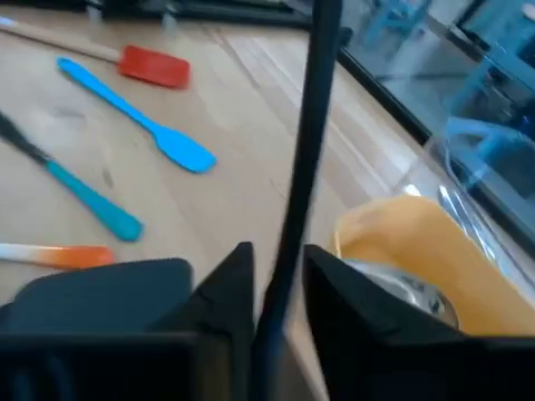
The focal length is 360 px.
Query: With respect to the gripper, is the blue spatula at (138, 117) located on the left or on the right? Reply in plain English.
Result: With the gripper as reference, the blue spatula at (138, 117) sits to the left.
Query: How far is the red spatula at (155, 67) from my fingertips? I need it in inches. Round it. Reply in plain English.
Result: The distance separating the red spatula at (155, 67) from the fingertips is 16in.
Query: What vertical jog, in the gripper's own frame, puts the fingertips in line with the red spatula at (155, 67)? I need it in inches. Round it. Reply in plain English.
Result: The up/down move of the end effector in its own frame that lines it up with the red spatula at (155, 67) is 2in up.
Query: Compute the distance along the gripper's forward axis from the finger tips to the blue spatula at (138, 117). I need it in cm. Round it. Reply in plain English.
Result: To be level with the blue spatula at (138, 117), the gripper must still advance 29cm.
